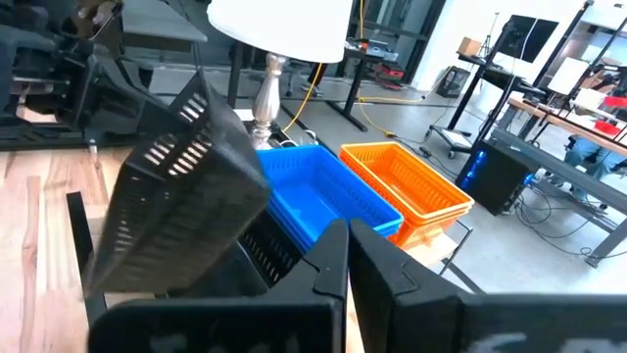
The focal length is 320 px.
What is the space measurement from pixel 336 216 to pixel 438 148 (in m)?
3.593

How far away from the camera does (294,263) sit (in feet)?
0.906

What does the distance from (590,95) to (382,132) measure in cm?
184.0

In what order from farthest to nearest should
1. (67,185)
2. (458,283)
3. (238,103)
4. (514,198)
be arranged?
1. (238,103)
2. (514,198)
3. (458,283)
4. (67,185)

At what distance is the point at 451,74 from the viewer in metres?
5.298

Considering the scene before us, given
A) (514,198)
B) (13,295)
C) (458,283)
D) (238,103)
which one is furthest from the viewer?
(238,103)

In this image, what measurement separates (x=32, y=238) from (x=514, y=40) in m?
3.501

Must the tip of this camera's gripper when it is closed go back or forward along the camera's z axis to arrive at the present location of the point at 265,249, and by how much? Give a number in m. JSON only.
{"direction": "forward", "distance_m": 0.200}

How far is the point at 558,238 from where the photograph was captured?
2.631 metres

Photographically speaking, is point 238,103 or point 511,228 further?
point 238,103

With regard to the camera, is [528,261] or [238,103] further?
[238,103]

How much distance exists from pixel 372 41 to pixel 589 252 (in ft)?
8.624

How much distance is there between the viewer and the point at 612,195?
8.212ft

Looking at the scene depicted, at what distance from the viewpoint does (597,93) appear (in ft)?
8.350

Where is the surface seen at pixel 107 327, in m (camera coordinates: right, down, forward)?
(-0.024, 0.017, 0.036)

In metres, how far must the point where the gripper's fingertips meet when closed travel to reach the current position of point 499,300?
0.074

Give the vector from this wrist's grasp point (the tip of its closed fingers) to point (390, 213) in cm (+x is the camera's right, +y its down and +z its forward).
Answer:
(6.3, 2.0, 23.0)

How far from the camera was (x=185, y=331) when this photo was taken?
0.036 meters

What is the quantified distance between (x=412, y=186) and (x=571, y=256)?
9.009 ft

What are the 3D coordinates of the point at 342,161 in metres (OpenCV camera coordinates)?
(0.028, -0.021, 0.429)

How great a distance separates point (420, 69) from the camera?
5.227 m

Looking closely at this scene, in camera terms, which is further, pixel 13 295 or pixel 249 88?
pixel 249 88

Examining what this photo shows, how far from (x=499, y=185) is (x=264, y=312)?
3.085 metres

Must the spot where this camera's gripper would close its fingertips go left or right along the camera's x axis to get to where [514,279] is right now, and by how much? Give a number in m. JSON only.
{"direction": "right", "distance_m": 1.236}

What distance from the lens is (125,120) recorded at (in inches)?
8.21

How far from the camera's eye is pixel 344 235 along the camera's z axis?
0.292 ft

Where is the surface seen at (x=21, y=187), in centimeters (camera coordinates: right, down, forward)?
(-49.3, 1.8, 51.9)
